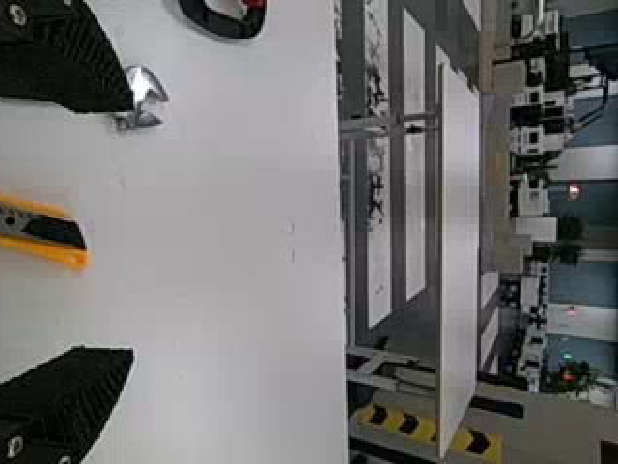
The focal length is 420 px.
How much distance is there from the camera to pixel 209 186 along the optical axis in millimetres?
411

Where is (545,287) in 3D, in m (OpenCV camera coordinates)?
(5.626, 1.315, 10.235)

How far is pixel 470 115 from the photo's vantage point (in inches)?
60.59

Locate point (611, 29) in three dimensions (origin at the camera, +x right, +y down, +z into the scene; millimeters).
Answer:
(5604, -3760, 8000)

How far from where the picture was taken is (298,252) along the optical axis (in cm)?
55.8

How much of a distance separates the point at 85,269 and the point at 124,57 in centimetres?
17.0

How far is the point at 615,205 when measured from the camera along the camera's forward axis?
9957 mm

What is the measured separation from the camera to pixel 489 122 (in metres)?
6.11

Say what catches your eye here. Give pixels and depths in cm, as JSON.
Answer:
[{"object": "table", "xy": [217, 290], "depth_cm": 42.6}, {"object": "utility knife", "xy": [12, 225], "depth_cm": 24.1}]

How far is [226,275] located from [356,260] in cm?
210.8

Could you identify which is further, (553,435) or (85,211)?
(553,435)

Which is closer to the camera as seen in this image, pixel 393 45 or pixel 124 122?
pixel 124 122

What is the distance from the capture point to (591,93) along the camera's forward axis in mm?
9453

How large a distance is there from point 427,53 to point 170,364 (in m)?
3.90

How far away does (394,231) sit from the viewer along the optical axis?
121.87 inches

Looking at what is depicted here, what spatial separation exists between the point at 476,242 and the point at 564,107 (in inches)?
333.56

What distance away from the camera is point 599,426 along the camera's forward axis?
7.880 feet

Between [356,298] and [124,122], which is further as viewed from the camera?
[356,298]
